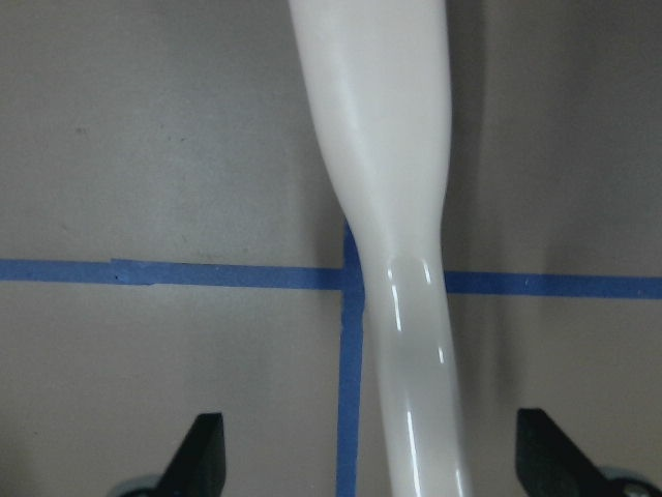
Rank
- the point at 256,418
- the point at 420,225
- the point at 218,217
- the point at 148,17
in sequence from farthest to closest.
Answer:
the point at 256,418, the point at 218,217, the point at 148,17, the point at 420,225

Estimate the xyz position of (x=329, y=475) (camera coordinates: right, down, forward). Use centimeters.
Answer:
(-0.4, 11.1, 22.9)

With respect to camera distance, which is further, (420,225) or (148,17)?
(148,17)

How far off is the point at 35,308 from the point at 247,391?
3.84 inches

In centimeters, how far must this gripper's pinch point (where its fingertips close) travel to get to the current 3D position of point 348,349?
4.9

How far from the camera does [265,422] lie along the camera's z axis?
220 mm

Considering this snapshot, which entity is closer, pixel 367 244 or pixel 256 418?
pixel 367 244

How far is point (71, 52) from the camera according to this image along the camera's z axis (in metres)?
0.168

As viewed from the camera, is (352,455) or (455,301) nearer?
(455,301)

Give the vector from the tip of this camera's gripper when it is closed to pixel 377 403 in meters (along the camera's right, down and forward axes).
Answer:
(0.007, 0.011, 0.056)

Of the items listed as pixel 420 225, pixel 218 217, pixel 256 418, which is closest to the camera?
pixel 420 225

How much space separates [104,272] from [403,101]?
144 millimetres

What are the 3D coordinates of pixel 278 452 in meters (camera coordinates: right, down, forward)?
(-0.028, 0.098, 0.226)

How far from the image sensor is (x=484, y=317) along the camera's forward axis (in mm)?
200

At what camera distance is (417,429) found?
0.147 m

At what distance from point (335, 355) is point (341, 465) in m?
0.060

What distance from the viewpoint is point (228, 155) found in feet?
0.589

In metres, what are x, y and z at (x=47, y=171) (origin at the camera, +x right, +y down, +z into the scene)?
(-0.112, -0.028, 0.183)

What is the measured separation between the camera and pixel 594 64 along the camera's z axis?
0.166 m

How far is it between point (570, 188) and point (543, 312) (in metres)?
0.052

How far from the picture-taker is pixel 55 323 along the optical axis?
20.6 cm

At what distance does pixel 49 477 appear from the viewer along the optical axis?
0.235m

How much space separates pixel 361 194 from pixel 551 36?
9.5 centimetres

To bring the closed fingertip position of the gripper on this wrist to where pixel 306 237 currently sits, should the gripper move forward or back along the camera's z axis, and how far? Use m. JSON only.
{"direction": "forward", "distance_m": 0.030}

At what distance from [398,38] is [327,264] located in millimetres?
99

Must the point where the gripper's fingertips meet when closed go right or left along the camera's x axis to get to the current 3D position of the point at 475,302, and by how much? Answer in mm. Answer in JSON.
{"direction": "right", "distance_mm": 46}

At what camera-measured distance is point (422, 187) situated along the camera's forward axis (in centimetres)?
13.0
